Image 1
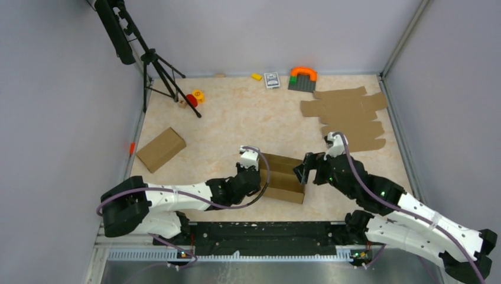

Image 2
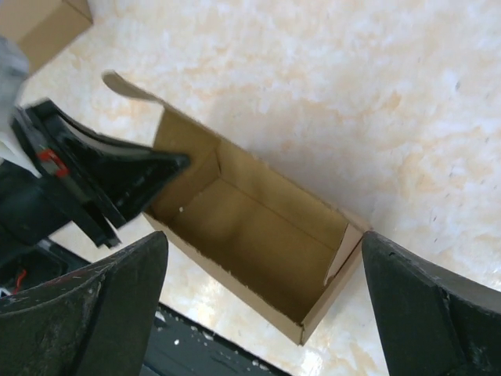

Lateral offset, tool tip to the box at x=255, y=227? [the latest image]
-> 1.5 cm left
